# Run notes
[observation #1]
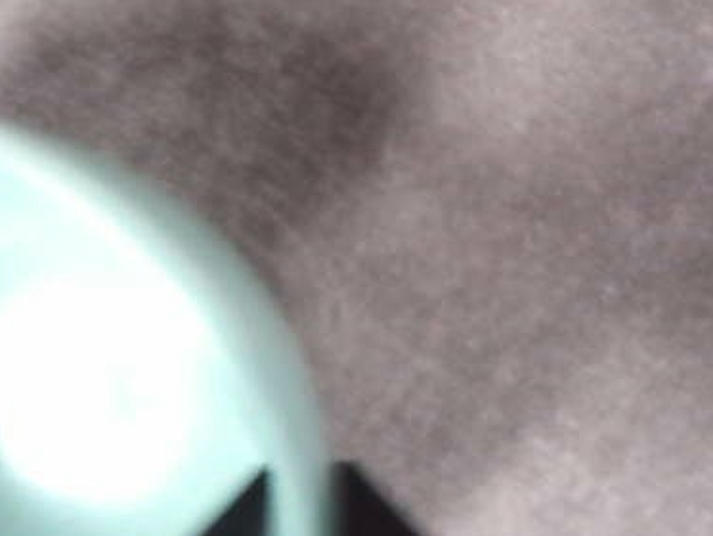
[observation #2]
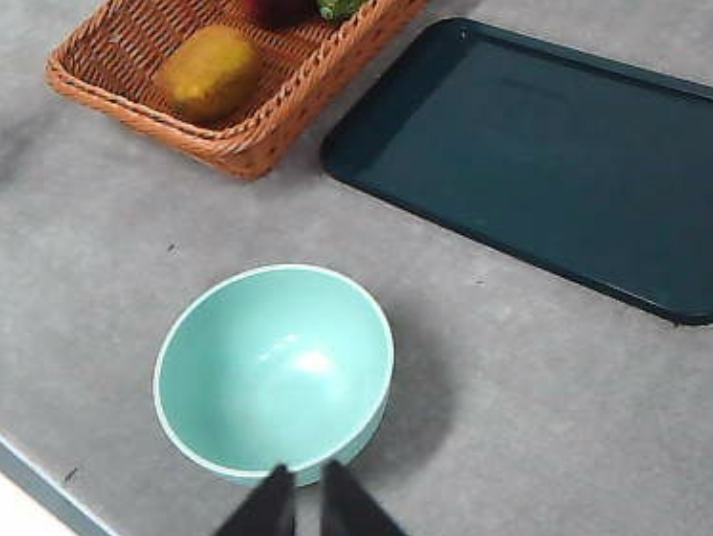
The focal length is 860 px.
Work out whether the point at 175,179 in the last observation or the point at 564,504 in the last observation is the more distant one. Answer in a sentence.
When the point at 175,179 in the last observation and the point at 564,504 in the last observation are compared by camera distance, the farther is the point at 175,179 in the last observation.

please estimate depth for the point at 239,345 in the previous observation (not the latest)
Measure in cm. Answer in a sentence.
The depth of the point at 239,345 in the previous observation (not the latest) is 15.3 centimeters.

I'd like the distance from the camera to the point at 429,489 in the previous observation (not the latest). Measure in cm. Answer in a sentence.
The camera sees the point at 429,489 in the previous observation (not the latest) at a depth of 16.4 centimeters.

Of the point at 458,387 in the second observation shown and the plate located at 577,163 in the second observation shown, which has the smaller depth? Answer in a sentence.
Between the plate located at 577,163 in the second observation shown and the point at 458,387 in the second observation shown, the nearer to the camera turns out to be the point at 458,387 in the second observation shown.

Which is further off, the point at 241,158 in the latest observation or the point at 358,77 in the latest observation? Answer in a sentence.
When the point at 241,158 in the latest observation and the point at 358,77 in the latest observation are compared by camera distance, the farther is the point at 358,77 in the latest observation.

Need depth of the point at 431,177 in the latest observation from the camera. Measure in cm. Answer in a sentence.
The depth of the point at 431,177 in the latest observation is 54.1 centimeters.

